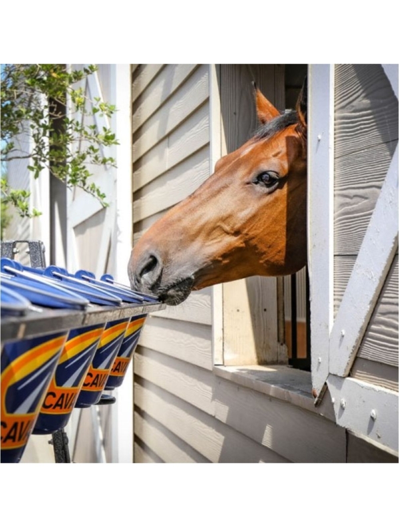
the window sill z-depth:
2.66 metres
